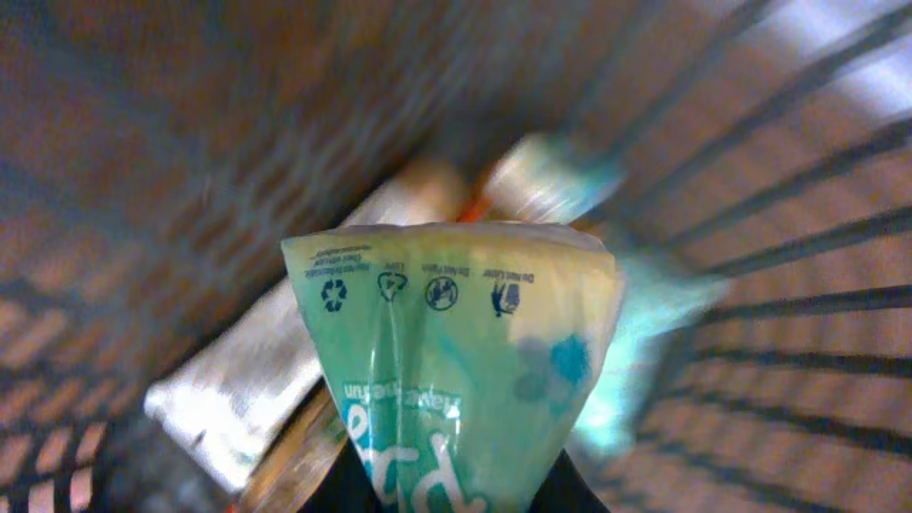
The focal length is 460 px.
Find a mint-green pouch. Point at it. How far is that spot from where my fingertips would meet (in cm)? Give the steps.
Where the fingertips would meet: pixel (452, 421), depth ~ 9.5 cm
Mint-green pouch: pixel (460, 312), depth ~ 6.8 cm
Forward = object depth - fingertip depth = 6.8 - 9.5 = -2.7 cm
Right of the fingertips ~ 0.1 cm
Down from the fingertips ~ -2.6 cm
Straight-line distance = sqrt(forward**2 + right**2 + down**2) = sqrt((-2.7)**2 + 0.1**2 + (-2.6)**2) = 3.7 cm
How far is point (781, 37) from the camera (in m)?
0.185
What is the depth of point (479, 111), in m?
0.329
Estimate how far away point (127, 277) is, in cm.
19.4
